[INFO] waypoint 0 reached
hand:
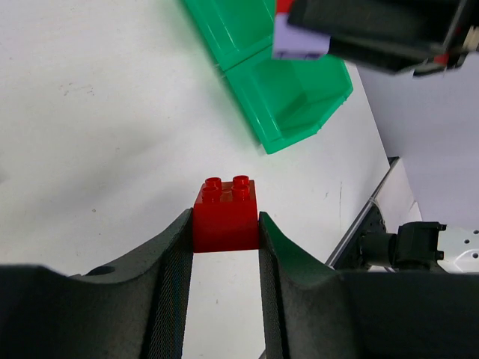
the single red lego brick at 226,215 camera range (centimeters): 14
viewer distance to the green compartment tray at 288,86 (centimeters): 47
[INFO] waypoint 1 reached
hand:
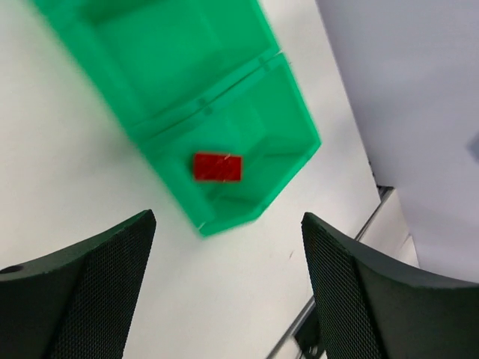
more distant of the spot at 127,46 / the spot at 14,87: spot at 127,46
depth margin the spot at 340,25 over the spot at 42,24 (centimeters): 25
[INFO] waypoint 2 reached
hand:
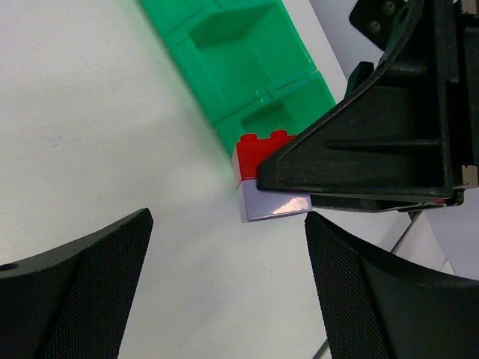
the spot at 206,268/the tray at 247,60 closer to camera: spot at 206,268
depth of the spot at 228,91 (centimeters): 42
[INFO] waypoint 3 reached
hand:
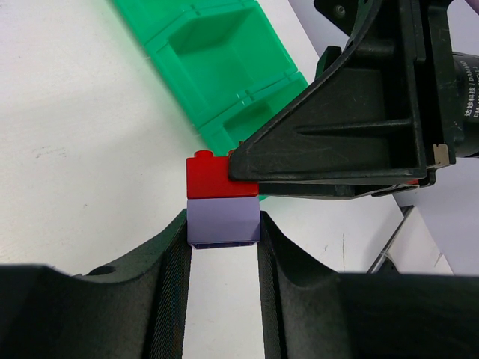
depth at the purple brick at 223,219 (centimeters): 13
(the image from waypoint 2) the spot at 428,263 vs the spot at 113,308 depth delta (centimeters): 52
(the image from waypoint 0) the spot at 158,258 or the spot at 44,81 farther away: spot at 44,81
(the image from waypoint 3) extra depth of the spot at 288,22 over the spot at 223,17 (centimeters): 21
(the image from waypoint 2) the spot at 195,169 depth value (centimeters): 37
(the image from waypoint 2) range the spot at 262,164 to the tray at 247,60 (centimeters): 38
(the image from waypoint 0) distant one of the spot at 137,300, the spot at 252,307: spot at 252,307
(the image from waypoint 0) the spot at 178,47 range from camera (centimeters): 35
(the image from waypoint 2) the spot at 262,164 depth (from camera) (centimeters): 13
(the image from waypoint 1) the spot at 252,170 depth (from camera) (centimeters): 37
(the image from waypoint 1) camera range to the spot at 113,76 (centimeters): 24
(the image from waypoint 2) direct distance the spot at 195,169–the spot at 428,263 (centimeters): 57
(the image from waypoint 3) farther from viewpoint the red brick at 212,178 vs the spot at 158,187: spot at 158,187
